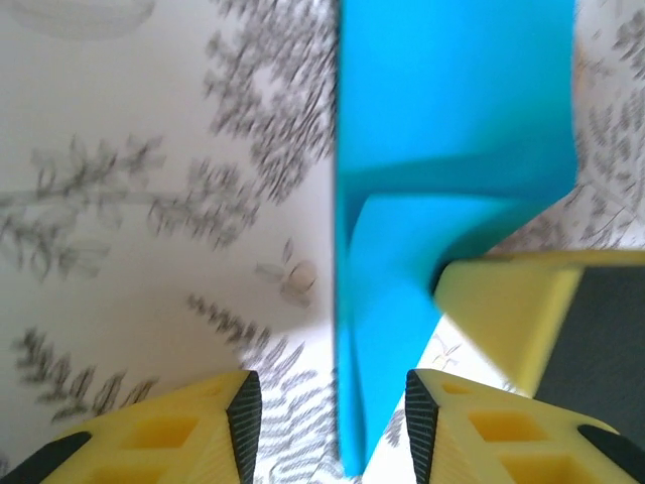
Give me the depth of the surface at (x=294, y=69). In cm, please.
8.5cm, roughly.
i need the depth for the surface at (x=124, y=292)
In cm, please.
Roughly 7.6cm from the viewpoint.
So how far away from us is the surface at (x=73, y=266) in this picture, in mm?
Close to 70mm.
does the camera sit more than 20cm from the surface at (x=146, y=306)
no
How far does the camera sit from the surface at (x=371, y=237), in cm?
About 10.8cm.
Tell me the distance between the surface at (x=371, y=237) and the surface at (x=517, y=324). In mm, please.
Straight line: 44mm.
